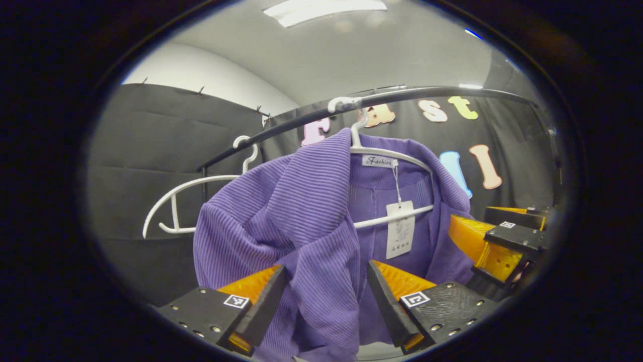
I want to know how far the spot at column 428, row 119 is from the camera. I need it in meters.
0.750m
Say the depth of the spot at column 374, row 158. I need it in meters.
0.196m
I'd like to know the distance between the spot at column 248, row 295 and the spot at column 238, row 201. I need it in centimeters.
9.7cm
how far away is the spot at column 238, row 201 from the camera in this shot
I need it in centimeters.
13.9cm
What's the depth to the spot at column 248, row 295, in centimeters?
7.6cm
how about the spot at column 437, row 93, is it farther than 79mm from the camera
yes
